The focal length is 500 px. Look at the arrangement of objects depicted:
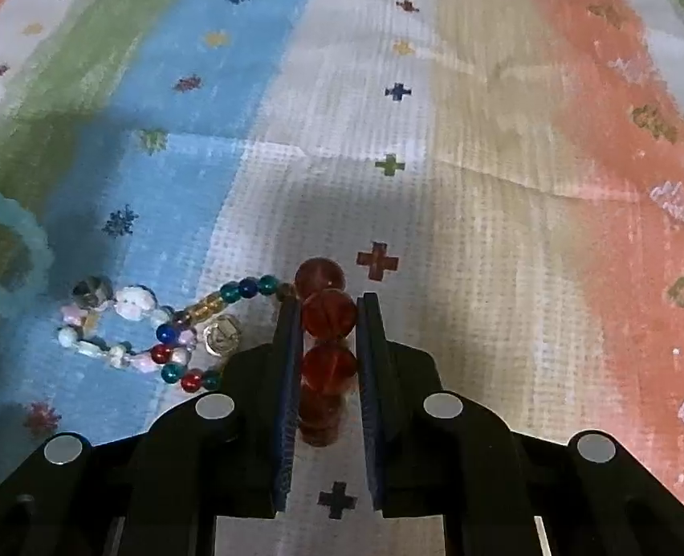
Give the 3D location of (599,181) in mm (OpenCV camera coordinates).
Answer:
(152, -52, 260)

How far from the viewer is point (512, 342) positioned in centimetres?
21.8

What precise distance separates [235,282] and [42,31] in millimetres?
311

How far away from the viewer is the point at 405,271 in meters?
0.235

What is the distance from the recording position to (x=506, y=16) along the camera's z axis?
1.123ft

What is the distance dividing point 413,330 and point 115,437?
0.144 metres

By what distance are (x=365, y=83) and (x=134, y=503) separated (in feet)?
0.929

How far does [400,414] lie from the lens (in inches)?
3.25

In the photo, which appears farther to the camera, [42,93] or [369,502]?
[42,93]

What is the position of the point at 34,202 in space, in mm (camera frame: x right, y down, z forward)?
(-184, -38, 253)

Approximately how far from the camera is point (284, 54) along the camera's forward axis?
1.020ft

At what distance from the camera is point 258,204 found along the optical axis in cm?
25.2

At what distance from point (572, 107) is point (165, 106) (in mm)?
269

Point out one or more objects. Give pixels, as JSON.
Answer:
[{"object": "pastel charm bracelet", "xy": [110, 322]}]

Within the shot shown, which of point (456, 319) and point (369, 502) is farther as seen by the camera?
point (456, 319)

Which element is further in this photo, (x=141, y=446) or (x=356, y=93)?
(x=356, y=93)

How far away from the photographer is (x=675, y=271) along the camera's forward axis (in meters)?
0.233

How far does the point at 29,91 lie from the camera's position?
297 mm
